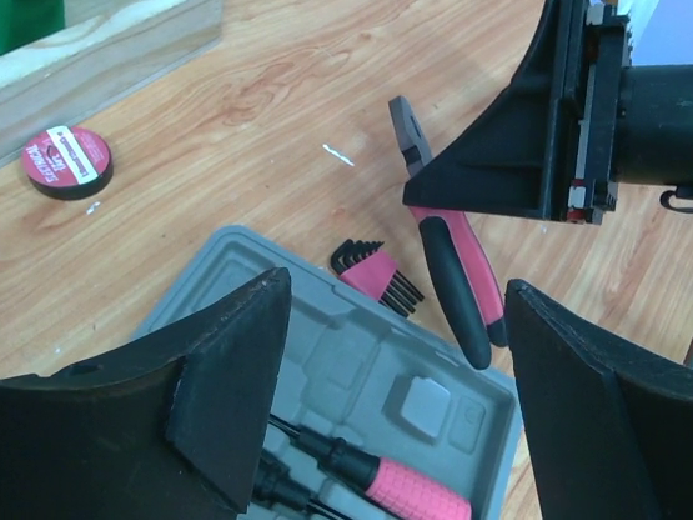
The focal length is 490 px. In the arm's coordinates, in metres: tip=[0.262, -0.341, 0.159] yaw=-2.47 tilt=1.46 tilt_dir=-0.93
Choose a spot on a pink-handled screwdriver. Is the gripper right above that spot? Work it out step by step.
Pink-handled screwdriver: pixel (400, 489)
Spot straight below the gripper: (314, 391)
Error right in the image ≈ 0.046 m
Error up in the image ≈ -0.044 m
Image right, in the arm's axes = (cos(yaw), sin(yaw)) = (cos(-2.47), sin(-2.47)) = (-0.783, -0.622)
Image up, in the arm's axes = (-sin(yaw), cos(yaw)) = (0.622, -0.783)
Move = error right * image right + error up * image up = 0.046 * (-0.783, -0.622) + (-0.044) * (0.622, -0.783) = (-0.063, 0.006) m
New position = tip + move = (0.262, -0.341) + (-0.063, 0.006) = (0.199, -0.335) m
Distance to move = sqrt((-0.063)^2 + 0.006^2) = 0.063 m
Lined up (within 0.02 m)? 0.063 >= 0.02, so no
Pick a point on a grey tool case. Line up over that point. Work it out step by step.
Grey tool case: pixel (370, 379)
Spot straight below the gripper: (314, 391)
Error right in the image ≈ 0.031 m
Error up in the image ≈ 0.011 m
Image right, in the arm's axes = (cos(yaw), sin(yaw)) = (cos(-2.47), sin(-2.47)) = (-0.783, -0.622)
Image up, in the arm's axes = (-sin(yaw), cos(yaw)) = (0.622, -0.783)
Move = error right * image right + error up * image up = 0.031 * (-0.783, -0.622) + 0.011 * (0.622, -0.783) = (-0.017, -0.028) m
New position = tip + move = (0.262, -0.341) + (-0.017, -0.028) = (0.245, -0.369) m
Distance to move = sqrt((-0.017)^2 + (-0.028)^2) = 0.033 m
Lined up to begin with (within 0.02 m)? 0.033 >= 0.02, so no
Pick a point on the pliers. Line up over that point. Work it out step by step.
Pliers: pixel (461, 273)
Spot straight below the gripper: (314, 391)
Error right in the image ≈ 0.058 m
Error up in the image ≈ 0.052 m
Image right, in the arm's axes = (cos(yaw), sin(yaw)) = (cos(-2.47), sin(-2.47)) = (-0.783, -0.622)
Image up, in the arm's axes = (-sin(yaw), cos(yaw)) = (0.622, -0.783)
Move = error right * image right + error up * image up = 0.058 * (-0.783, -0.622) + 0.052 * (0.622, -0.783) = (-0.013, -0.077) m
New position = tip + move = (0.262, -0.341) + (-0.013, -0.077) = (0.249, -0.418) m
Distance to move = sqrt((-0.013)^2 + (-0.077)^2) = 0.078 m
Lined up to begin with (within 0.02 m)? 0.078 >= 0.02, so no
